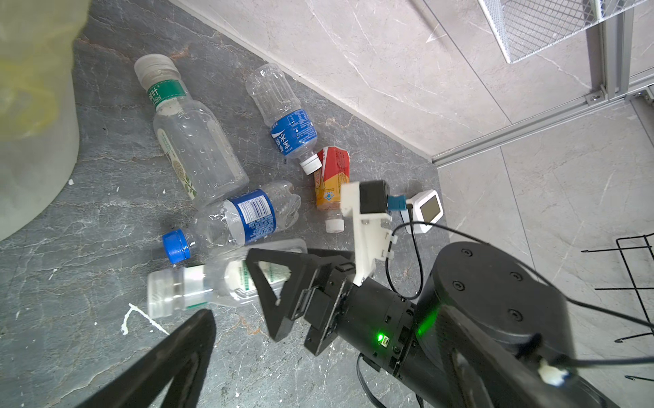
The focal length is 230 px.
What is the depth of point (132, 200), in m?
0.24
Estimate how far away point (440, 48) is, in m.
0.44
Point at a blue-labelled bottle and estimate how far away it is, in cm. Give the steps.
Position in the image: (244, 218)
Edges: (223, 200), (241, 246)
Size in the image = √((241 − 223)² + (246 − 200)²) = 49 px
Physical size ≈ 5.2 cm
Distance = focal length × physical size / size in the image = 230 × 5.2 / 49 = 24.4 cm
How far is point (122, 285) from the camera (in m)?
0.22
